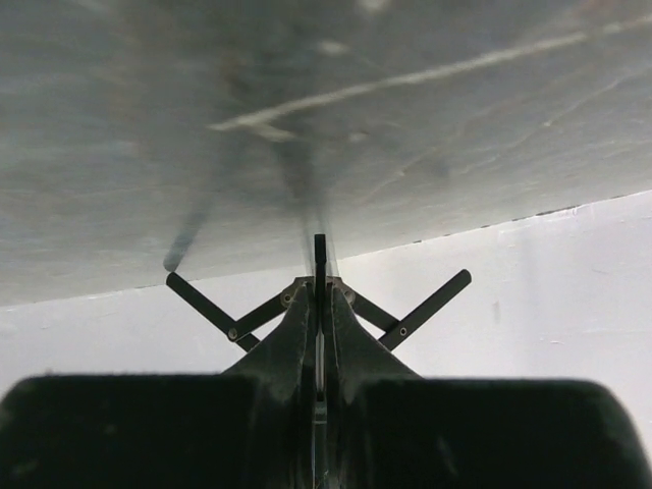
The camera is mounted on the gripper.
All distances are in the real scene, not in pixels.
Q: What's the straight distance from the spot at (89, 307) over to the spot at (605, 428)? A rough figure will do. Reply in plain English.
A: It's about 0.42 m.
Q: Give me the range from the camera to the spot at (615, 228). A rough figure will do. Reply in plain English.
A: Looks like 0.33 m.
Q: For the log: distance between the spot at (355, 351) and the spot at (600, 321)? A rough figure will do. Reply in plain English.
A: I get 0.33 m.
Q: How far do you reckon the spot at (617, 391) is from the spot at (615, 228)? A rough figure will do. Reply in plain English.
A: I'd say 0.13 m.
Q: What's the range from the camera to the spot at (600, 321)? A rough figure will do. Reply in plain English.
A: Roughly 0.34 m.
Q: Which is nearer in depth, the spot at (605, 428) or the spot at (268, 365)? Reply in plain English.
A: That's the spot at (605, 428).
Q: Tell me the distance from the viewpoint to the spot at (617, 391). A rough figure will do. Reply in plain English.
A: 0.33 m or so.
